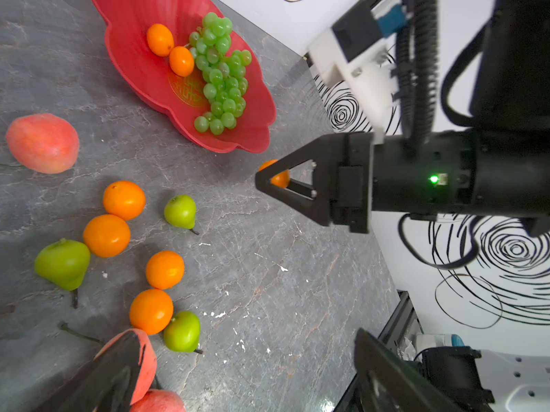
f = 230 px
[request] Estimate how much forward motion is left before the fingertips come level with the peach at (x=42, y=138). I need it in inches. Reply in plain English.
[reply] The remaining forward travel before the fingers are even with the peach at (x=42, y=138) is 4.2 inches.
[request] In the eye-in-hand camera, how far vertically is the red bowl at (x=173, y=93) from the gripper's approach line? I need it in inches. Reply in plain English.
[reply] In the wrist view, the vertical jog that puts the tool tip in line with the red bowl is 3.1 inches up.
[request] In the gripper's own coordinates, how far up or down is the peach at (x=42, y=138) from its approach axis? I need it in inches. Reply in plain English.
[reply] The up/down offset of the peach at (x=42, y=138) from the tool axis, in the tool frame, is 2.2 inches up.
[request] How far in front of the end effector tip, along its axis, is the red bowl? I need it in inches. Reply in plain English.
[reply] In the gripper's forward direction, the gap from the tips to the red bowl measures 10.9 inches.
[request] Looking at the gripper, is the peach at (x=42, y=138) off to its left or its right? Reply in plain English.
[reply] To reach the peach at (x=42, y=138), the hand has to go left.
